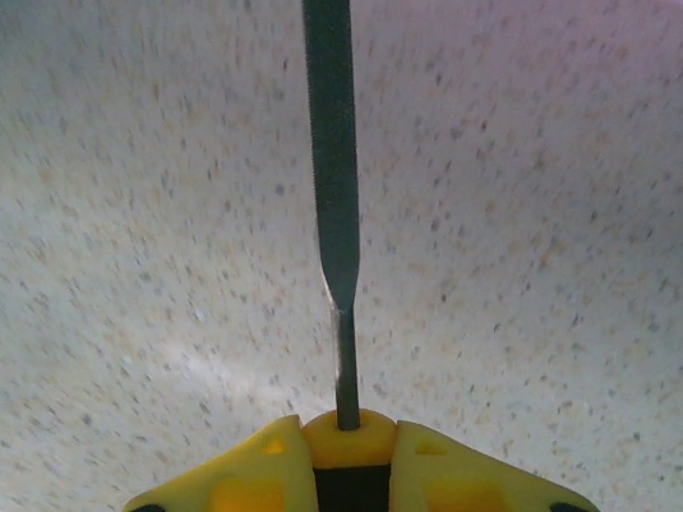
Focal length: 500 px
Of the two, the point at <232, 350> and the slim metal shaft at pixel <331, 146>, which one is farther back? My answer is the point at <232, 350>.
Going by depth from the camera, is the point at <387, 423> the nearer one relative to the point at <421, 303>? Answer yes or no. Yes
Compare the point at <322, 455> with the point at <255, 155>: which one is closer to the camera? The point at <322, 455>.
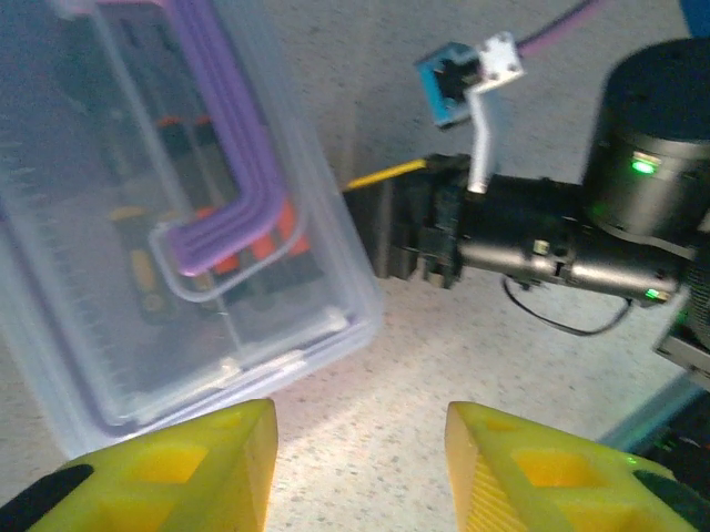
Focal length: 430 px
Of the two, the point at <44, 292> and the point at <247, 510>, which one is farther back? My answer is the point at <44, 292>.
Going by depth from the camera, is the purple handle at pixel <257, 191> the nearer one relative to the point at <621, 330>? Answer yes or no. Yes
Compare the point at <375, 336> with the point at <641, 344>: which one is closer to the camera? The point at <375, 336>.
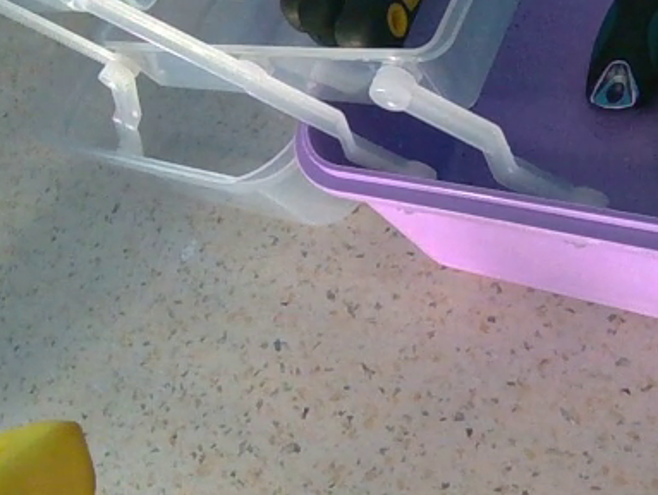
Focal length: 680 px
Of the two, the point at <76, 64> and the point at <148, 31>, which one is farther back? My answer is the point at <76, 64>.
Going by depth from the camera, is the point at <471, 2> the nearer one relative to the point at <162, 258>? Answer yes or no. Yes
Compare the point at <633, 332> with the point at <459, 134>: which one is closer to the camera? The point at <459, 134>.
